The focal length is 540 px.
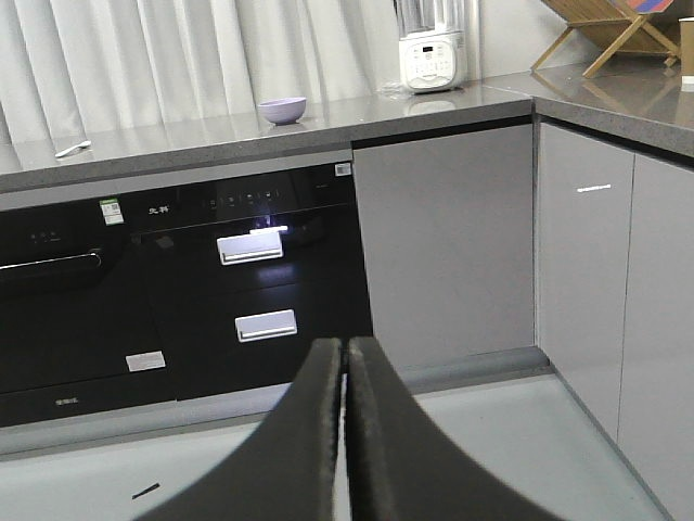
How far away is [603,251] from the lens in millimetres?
1105

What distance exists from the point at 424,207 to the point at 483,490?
4.471ft

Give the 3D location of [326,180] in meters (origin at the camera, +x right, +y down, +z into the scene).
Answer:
(-0.052, -0.163, 1.375)

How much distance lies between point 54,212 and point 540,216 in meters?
1.22

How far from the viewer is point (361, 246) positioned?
1.45m

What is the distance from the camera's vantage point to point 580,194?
1166mm

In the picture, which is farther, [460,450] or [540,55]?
[540,55]

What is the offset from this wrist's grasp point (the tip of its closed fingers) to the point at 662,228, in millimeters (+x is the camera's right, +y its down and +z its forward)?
(517, -58, 779)

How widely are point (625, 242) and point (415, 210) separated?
52.5cm

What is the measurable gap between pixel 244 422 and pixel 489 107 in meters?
1.12

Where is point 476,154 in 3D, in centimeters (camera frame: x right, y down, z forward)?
(32.4, -22.7, 136.4)

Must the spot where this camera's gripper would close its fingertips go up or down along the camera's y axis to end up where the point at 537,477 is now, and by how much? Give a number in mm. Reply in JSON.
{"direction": "down", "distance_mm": 506}

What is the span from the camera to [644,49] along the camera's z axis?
1.50 m

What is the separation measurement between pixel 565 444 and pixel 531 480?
0.492 feet

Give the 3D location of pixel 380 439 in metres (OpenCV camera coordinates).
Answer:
(0.005, 0.028, 0.079)

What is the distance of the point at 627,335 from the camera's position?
1.06 metres

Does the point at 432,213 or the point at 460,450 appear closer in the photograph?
the point at 460,450

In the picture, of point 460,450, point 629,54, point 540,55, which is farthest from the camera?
point 540,55

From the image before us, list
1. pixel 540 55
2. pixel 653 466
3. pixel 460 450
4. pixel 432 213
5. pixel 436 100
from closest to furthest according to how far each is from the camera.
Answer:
pixel 460 450, pixel 653 466, pixel 432 213, pixel 436 100, pixel 540 55

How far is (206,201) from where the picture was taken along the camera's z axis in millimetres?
1369

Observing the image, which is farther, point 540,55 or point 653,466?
point 540,55

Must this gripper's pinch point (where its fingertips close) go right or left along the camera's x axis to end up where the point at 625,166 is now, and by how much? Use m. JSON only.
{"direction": "right", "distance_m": 0.499}

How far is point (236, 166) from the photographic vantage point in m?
1.34

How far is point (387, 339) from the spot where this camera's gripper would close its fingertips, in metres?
1.46

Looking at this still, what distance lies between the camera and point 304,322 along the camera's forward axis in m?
1.52

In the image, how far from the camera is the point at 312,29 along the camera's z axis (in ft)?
6.09

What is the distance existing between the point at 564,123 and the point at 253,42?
110.8 cm
